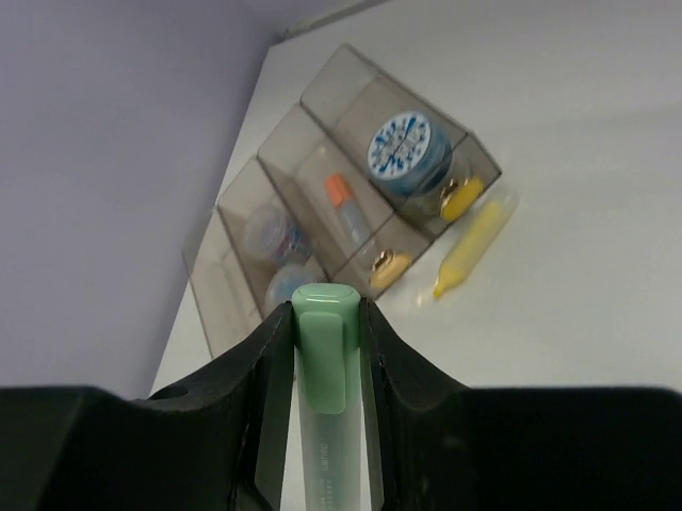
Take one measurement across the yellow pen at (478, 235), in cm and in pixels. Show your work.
True size ~ 10.6 cm
Edges: (436, 297), (511, 187)
Apparent size = sqrt((511 - 436)**2 + (297 - 187)**2) = 133 px
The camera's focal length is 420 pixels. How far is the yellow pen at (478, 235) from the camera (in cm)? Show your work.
Distance from the camera = focal length * true size / apparent size = 420 * 10.6 / 133 = 33.5 cm
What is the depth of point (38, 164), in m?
0.492
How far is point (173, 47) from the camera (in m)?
0.590
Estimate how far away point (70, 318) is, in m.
0.534
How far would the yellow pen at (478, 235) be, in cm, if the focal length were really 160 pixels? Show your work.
Distance from the camera = focal length * true size / apparent size = 160 * 10.6 / 133 = 12.8 cm
